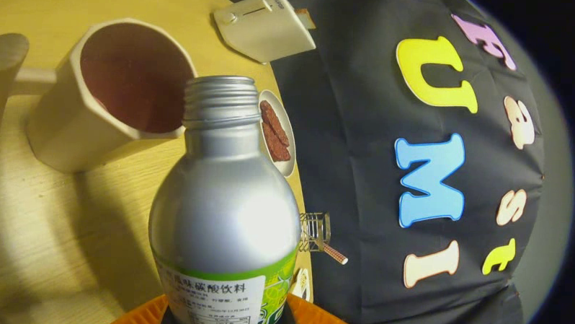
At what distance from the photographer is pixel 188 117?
79 millimetres

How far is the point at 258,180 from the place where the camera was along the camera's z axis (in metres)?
0.081

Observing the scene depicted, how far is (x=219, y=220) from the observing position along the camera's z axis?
7.0 cm

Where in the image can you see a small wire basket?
[315,229]

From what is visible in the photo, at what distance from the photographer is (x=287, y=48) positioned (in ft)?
1.687

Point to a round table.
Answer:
(3, 222)

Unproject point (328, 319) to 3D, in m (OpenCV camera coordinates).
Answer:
(0.028, 0.090, 0.096)

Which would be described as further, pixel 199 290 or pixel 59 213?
pixel 59 213

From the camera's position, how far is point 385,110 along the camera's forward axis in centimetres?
74.1

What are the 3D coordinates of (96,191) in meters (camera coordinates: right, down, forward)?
(-0.169, 0.023, 0.161)

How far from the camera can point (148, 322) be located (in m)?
0.075

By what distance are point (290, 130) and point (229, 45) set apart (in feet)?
0.926

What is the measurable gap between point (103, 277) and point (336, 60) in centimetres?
88.2

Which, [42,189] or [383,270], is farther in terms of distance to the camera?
[383,270]

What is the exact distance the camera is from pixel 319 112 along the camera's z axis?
0.792 meters

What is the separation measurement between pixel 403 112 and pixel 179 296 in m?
0.838

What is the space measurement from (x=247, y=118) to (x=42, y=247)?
7.60 inches

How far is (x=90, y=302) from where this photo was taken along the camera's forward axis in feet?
0.373

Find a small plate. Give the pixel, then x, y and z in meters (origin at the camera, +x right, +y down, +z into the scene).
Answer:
(285, 134), at (-0.002, -0.076, 0.571)

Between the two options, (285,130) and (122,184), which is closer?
(122,184)

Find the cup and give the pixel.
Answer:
(111, 96)
